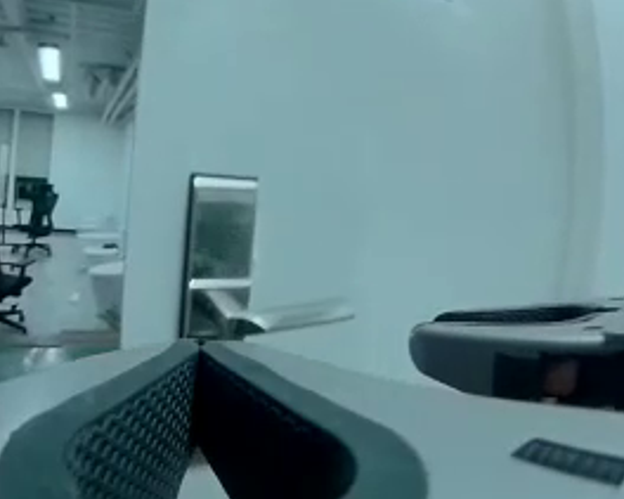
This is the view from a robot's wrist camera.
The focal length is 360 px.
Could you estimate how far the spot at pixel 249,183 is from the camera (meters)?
About 0.335 meters.
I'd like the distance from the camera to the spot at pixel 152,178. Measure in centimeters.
I'd say 28.6 centimeters.
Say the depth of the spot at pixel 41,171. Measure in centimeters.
Roughly 285.4 centimeters.
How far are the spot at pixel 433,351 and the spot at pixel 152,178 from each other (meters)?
Around 0.248 meters.
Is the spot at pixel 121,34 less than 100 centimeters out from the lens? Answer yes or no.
No
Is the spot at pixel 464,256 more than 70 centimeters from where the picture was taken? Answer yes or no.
No
